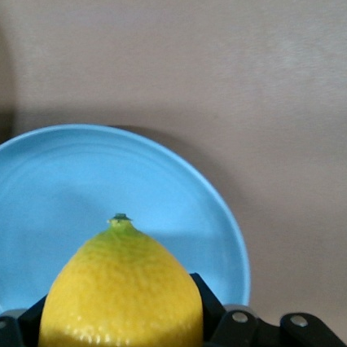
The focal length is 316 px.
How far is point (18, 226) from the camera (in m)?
0.216
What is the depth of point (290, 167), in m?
0.194
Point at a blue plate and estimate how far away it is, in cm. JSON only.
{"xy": [39, 207], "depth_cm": 21.2}
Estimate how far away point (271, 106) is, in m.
0.187
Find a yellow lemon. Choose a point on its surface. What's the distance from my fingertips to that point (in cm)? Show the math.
Where the fingertips would meet: at (134, 282), depth ≈ 16.4 cm
Yellow lemon: at (121, 296), depth ≈ 9.9 cm
Ahead = object depth - fingertip depth = 9.9 - 16.4 = -6.5 cm
Right of the fingertips ≈ 0.0 cm
Down from the fingertips ≈ -1.9 cm
Distance = √(ahead² + right² + down²) = √((-6.5)² + 0.0² + (-1.9)²) = 6.8 cm
